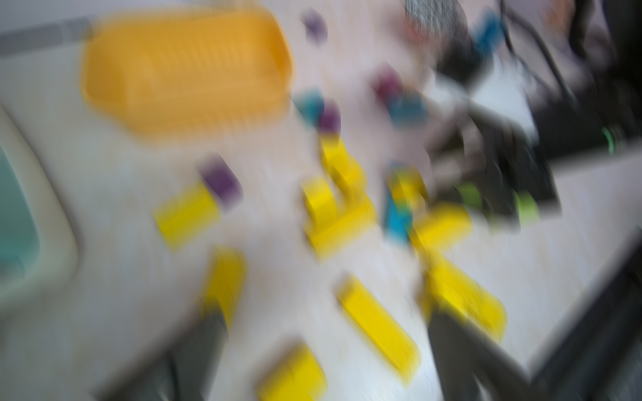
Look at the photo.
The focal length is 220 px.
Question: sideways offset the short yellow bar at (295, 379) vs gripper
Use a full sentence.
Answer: Measured sideways from the fingers, the position of the short yellow bar at (295, 379) is 2.5 cm left.

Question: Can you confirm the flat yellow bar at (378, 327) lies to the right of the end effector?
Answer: Yes.

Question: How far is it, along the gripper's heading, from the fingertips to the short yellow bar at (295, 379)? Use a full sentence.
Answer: Along the tool axis, the short yellow bar at (295, 379) sits beyond the tool tip by 4.4 cm.

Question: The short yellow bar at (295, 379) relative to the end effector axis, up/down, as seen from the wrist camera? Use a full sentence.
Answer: In the end effector frame, the vertical misalignment between the approach axis and the short yellow bar at (295, 379) is 13.8 cm down.

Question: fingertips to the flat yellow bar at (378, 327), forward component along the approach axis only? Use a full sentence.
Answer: The axial distance from the jaws to the flat yellow bar at (378, 327) is 8.5 cm.

